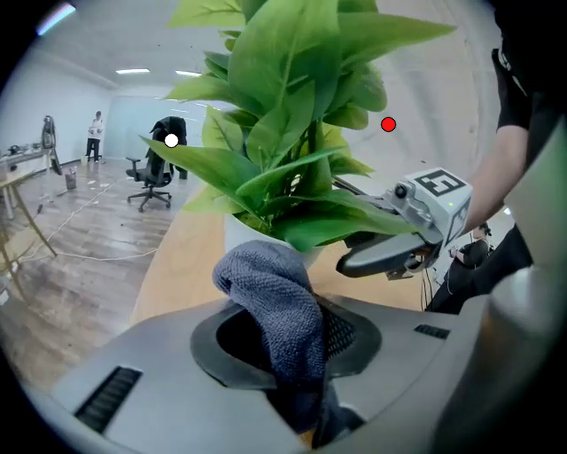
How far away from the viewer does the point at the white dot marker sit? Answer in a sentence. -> I'd estimate 1.09 meters.
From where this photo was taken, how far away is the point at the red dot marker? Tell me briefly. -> 3.02 meters.
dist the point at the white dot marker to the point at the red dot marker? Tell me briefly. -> ~5.52 meters
